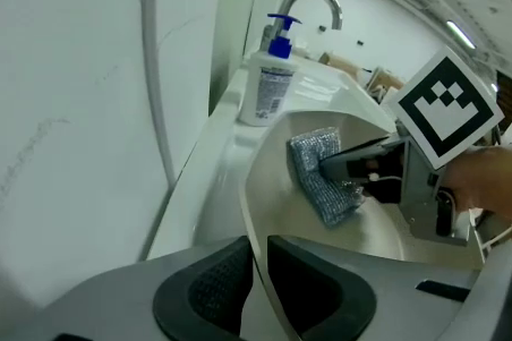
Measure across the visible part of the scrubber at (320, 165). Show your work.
Physical size ≈ 12.2 cm
Opposite edges: (307, 132), (342, 221)
Size in the image = √((342 − 307)² + (221 − 132)²) = 96 px
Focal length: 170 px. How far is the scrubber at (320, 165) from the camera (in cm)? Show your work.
Distance from the camera = focal length × physical size / size in the image = 170 × 12.2 / 96 = 21.6 cm
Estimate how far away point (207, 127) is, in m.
0.20
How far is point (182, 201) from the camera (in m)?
0.13
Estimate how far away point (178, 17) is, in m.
0.08
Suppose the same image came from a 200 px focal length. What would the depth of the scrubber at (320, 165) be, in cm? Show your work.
Distance from the camera = focal length × physical size / size in the image = 200 × 12.2 / 96 = 25.4 cm
